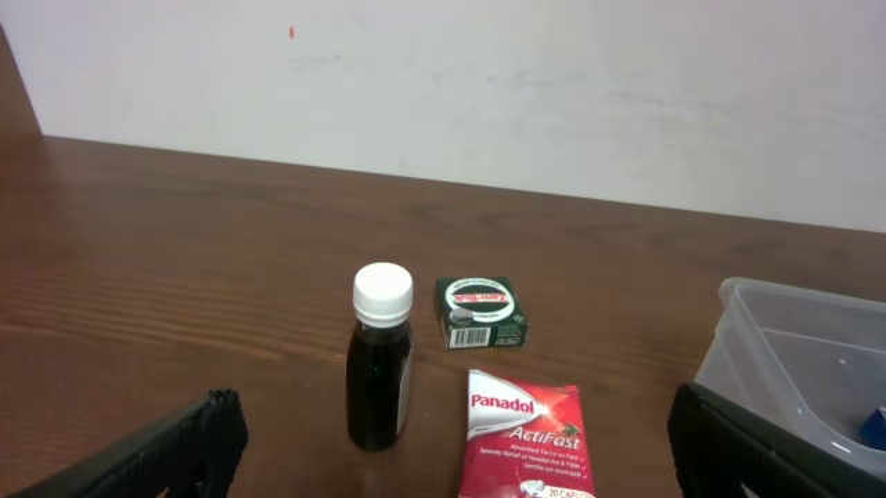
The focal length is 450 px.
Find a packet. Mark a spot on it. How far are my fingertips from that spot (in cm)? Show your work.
Where the fingertips would meet: at (441, 409), depth: about 9.5 cm
Packet: at (528, 462), depth: about 23.4 cm
Forward = object depth - fingertip depth = 23.4 - 9.5 = 13.9 cm
Right of the fingertips: about 4.4 cm
Down from the fingertips: about 7.7 cm
Straight-line distance = sqrt(forward^2 + right^2 + down^2) = sqrt(13.9^2 + 4.4^2 + 7.7^2) = 16.5 cm
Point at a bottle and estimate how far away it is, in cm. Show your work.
Position in the image: (380, 352)
Edges: (348, 354), (410, 358)
Apparent size = sqrt((410 - 348)^2 + (358 - 354)^2) = 62 px
Actual size: about 3.3 cm
Depth = focal length * actual size / apparent size = 450 * 3.3 / 62 = 24.0 cm
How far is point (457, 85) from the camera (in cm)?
54.3
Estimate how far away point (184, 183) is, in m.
0.538
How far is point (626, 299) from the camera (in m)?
0.427
